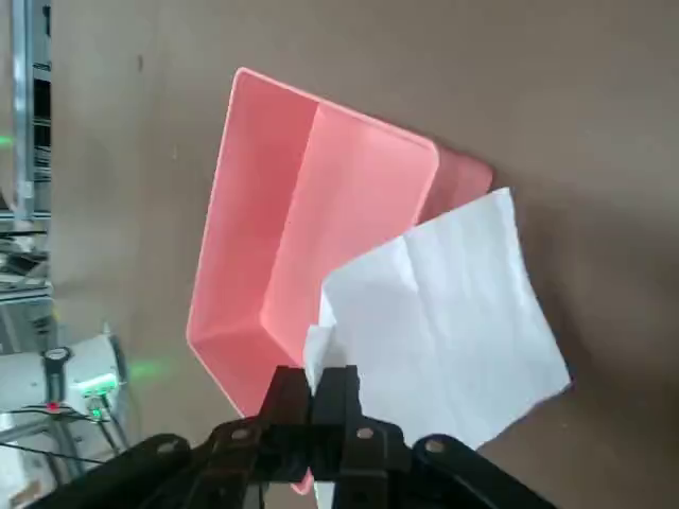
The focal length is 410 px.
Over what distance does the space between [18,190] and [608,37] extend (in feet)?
7.21

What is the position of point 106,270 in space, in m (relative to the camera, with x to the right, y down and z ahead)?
(-0.582, 0.030, 1.005)

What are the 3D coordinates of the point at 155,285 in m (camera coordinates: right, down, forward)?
(-0.368, 0.053, 0.803)

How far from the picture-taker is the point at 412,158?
373mm

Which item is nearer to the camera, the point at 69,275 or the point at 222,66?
the point at 222,66

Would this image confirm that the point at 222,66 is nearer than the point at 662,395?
No

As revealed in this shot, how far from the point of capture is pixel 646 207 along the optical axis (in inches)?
10.15

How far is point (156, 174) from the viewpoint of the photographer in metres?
0.76

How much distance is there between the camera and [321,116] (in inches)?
17.63

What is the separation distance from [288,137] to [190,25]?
346 mm

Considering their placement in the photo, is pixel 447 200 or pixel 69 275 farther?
pixel 69 275

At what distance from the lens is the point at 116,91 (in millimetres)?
873

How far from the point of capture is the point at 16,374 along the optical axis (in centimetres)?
87.2

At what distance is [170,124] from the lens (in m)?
0.70

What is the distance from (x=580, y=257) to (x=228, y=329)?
0.40 m

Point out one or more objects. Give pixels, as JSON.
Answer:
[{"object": "tissue", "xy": [446, 325]}]

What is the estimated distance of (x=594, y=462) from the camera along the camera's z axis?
0.29 metres

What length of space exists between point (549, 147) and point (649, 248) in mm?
94
